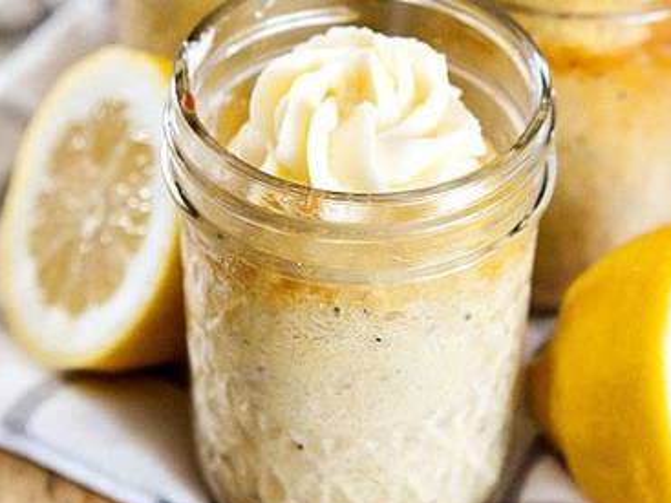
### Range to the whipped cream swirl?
45.0cm

